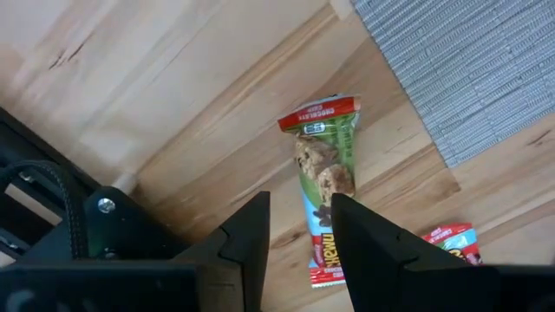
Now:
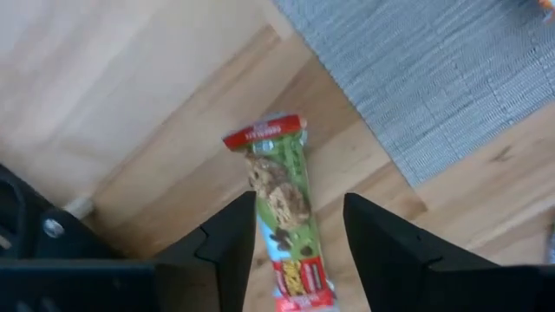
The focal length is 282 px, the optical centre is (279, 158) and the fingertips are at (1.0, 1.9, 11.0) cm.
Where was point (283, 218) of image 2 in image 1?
[329, 197]
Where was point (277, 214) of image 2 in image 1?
[323, 193]
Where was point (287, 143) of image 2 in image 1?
[339, 125]
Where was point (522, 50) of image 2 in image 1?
out of view
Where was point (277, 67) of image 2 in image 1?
[332, 46]
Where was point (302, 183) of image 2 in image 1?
[351, 163]
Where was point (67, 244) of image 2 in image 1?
[118, 220]
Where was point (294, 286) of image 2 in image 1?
[331, 258]
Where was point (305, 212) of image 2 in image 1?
[351, 191]
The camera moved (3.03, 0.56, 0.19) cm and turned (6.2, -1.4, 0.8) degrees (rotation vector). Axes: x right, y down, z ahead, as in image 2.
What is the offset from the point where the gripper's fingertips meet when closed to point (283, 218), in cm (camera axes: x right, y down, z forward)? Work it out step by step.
Match in image 1: (329, 197)
Lens distortion: small
With the camera's turn undone = (329, 197) rotated by (-6.2, 1.4, -0.8) degrees = (338, 228)
Disparity in x = 338 - 283 = 55 px
Pixels from centre = 338 - 279 = 59 px
Depth = (focal length * move right - pixels from centre * move ahead) / disparity = (282 * 3.03 - 59 * 0.19) / 55 = (854.46 - 11.21) / 55 = 843.25 / 55 = 15.3 cm
Right of the camera = (x - centre x) * depth / focal length = (283 - 279) * 15.3 / 282 = 0.2 cm
Down from the camera = (y - centre y) * depth / focal length = (218 - 158) * 15.3 / 282 = 3.3 cm
From the fingertips = (right, down, depth) - fingertips = (0.2, 3.3, 15.3) - (1.0, 1.9, 11.0) = (-0.8, 1.4, 4.3) cm
Between the fingers? no
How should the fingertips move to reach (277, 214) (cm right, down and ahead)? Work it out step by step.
Match in image 1: (323, 193)
Lens distortion: small
With the camera's turn undone = (323, 193) rotated by (-6.2, 1.4, -0.8) degrees = (332, 224)
Disparity in x = 332 - 277 = 55 px
Pixels from centre = 332 - 279 = 53 px
Depth = (focal length * move right - pixels from centre * move ahead) / disparity = (282 * 3.03 - 53 * 0.19) / 55 = (854.46 - 10.07) / 55 = 844.39 / 55 = 15.4 cm
Right of the camera = (x - centre x) * depth / focal length = (277 - 279) * 15.4 / 282 = -0.1 cm
Down from the camera = (y - centre y) * depth / focal length = (214 - 158) * 15.4 / 282 = 3.1 cm
From the fingertips = (right, down, depth) - fingertips = (-0.1, 3.1, 15.4) - (1.0, 1.9, 11.0) = (-1.1, 1.2, 4.4) cm
Between the fingers? no
